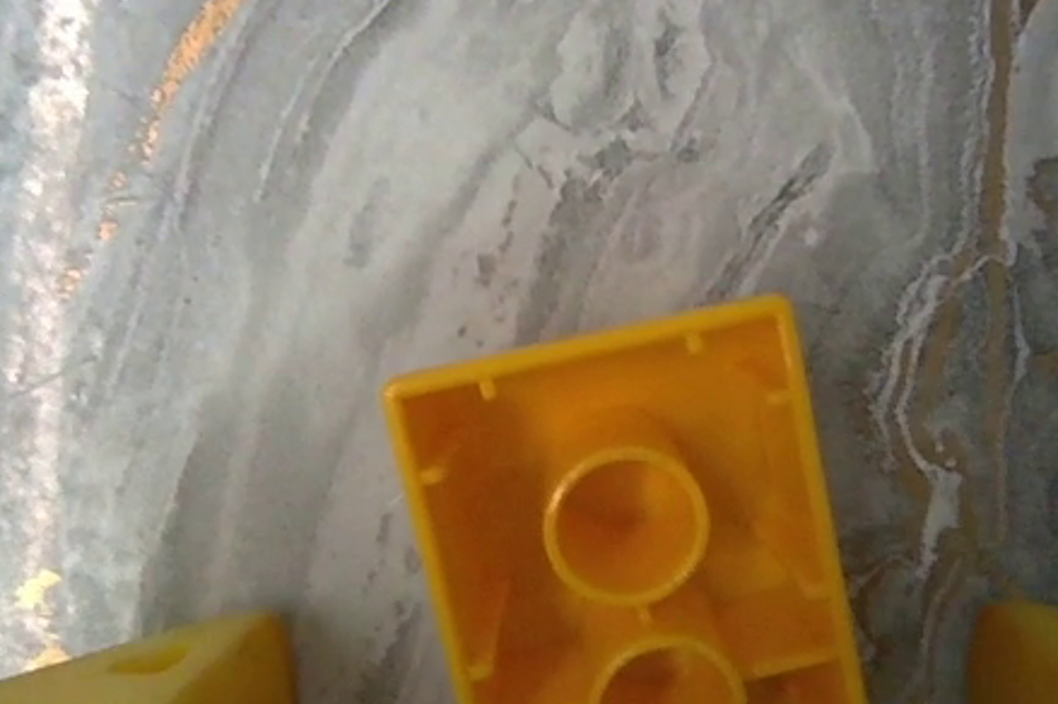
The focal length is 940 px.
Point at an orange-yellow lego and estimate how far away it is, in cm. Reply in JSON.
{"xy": [615, 488], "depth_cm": 8.1}
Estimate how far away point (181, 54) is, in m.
0.09
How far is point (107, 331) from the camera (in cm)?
9.0
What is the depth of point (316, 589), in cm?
9.4
